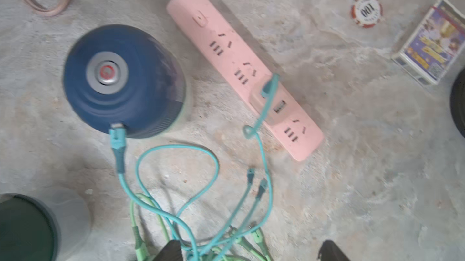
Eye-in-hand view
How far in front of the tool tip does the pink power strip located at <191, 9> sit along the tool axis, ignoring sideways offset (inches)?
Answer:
Around 8.7in to go.
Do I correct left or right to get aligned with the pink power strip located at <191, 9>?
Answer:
Confirmed: left.
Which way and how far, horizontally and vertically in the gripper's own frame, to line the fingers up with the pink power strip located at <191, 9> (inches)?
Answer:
Shift 2.8in left and 3.5in up.
